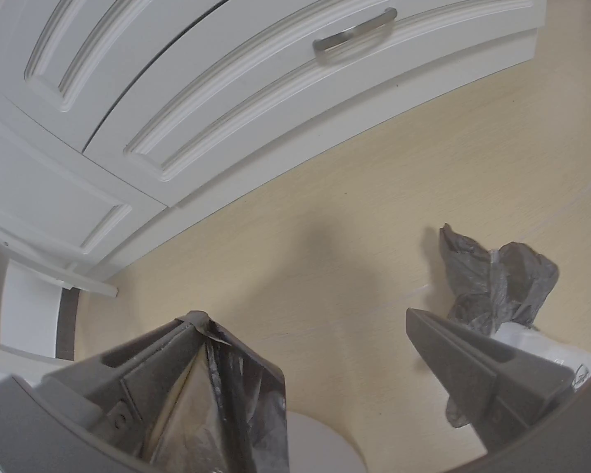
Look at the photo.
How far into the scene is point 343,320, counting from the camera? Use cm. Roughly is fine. 25
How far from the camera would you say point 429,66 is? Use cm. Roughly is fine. 22
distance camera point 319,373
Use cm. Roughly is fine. 24
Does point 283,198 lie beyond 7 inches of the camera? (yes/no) yes
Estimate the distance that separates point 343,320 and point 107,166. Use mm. 401
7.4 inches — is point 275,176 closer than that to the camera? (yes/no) no
